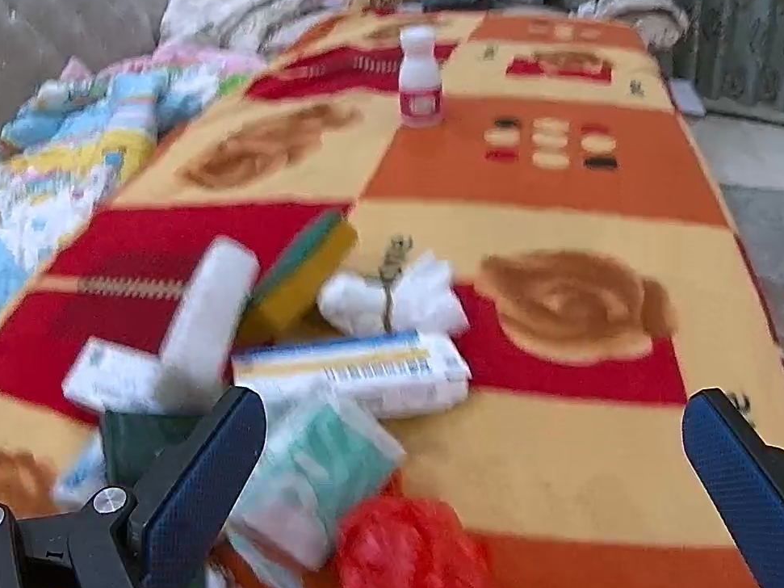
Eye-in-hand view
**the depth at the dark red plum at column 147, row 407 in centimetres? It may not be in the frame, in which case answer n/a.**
n/a

**Find a long medicine box. Give the pixel, then the depth in centimetres. It may not be in the frame, in which case answer n/a.**
column 354, row 374, 25.7cm

**Point to the red plastic bag. It may not be in the frame, in which case answer n/a.**
column 414, row 576

